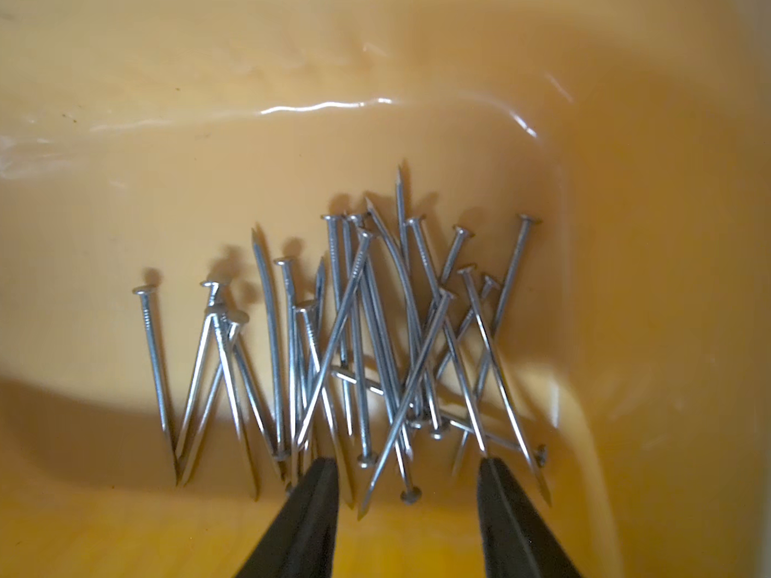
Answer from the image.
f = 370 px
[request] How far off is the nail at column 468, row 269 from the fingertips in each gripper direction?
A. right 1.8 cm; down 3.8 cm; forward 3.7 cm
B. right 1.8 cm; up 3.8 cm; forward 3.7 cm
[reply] B.
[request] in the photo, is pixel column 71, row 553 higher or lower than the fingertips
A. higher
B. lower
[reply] B.
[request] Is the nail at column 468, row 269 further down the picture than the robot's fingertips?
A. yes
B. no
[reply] B.
